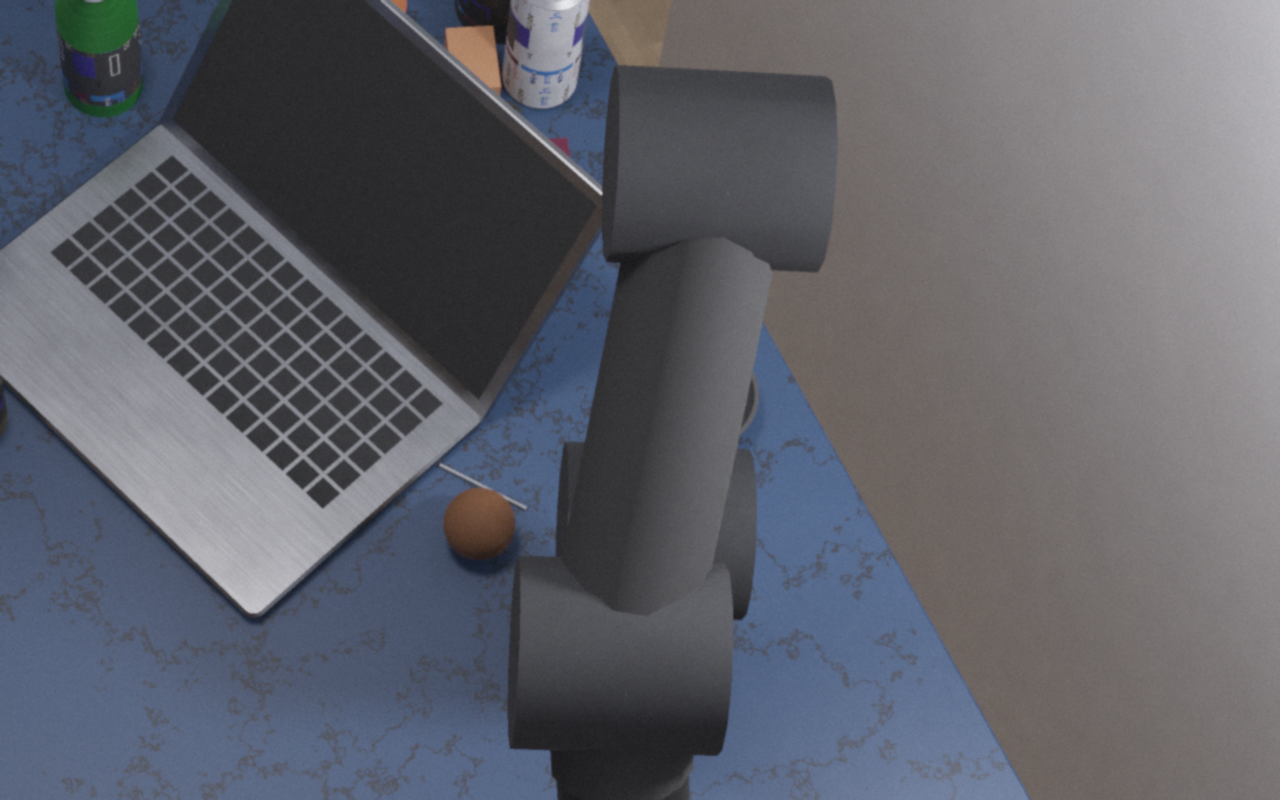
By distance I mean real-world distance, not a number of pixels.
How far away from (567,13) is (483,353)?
238 millimetres

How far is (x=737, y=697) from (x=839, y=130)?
0.767 meters

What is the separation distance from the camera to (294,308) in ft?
6.941

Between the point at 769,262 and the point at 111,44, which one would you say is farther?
the point at 111,44

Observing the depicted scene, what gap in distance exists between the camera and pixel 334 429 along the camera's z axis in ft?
6.824

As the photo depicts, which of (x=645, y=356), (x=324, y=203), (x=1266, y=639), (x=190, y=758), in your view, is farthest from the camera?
(x=1266, y=639)

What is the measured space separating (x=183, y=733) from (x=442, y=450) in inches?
10.06

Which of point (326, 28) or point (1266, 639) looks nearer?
point (326, 28)

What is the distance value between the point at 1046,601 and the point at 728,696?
3.476ft

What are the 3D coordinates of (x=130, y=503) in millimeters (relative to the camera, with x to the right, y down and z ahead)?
(-332, 67, 2044)

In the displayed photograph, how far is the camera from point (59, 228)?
212.5 centimetres

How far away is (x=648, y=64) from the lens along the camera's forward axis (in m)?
3.286

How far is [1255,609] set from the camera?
2.275m

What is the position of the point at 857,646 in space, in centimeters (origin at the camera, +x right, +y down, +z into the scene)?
(14.3, 16.2, 206.2)

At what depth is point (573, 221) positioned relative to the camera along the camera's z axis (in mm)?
2010

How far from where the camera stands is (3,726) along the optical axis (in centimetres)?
197.9

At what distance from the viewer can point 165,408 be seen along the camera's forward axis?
2074 mm

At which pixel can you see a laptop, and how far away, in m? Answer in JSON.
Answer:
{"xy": [293, 287], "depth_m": 2.124}
